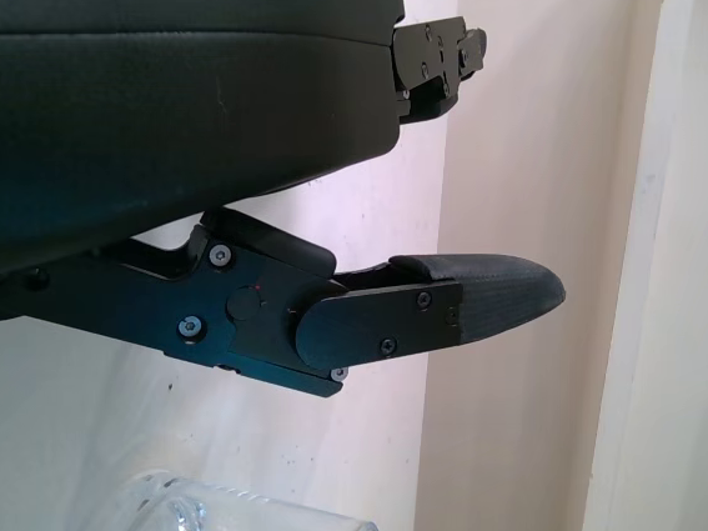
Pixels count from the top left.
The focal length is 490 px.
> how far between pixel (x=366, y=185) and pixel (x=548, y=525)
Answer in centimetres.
43 centimetres.
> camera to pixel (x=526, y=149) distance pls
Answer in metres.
0.48 metres.
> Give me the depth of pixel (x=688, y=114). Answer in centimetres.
46 centimetres.
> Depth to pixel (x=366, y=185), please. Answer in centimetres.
30 centimetres.
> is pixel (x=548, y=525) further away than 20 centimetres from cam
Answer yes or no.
Yes.
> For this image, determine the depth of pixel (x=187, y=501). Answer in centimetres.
15 centimetres.
